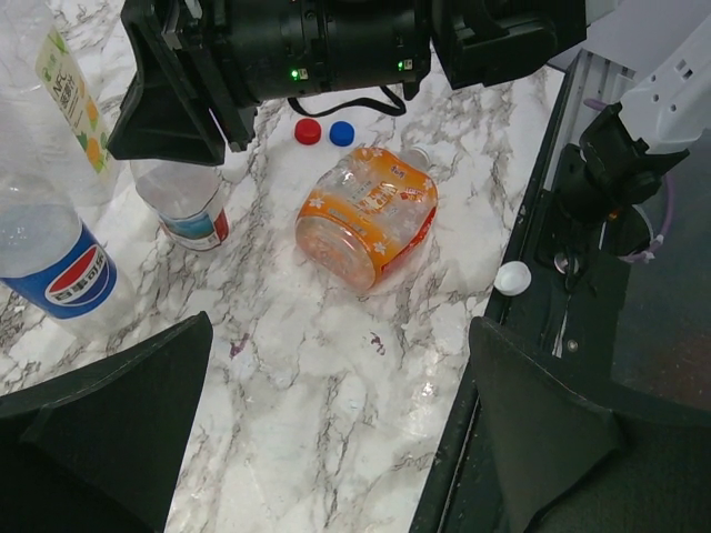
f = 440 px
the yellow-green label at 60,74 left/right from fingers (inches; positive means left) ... +9
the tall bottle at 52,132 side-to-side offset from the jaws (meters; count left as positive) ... +0.24
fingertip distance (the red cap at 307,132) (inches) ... 16
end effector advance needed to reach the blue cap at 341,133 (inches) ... 15
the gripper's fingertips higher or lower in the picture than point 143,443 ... higher
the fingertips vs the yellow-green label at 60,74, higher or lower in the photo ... lower
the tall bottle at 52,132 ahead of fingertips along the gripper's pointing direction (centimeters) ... 23
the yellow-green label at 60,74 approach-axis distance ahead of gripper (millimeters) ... 255
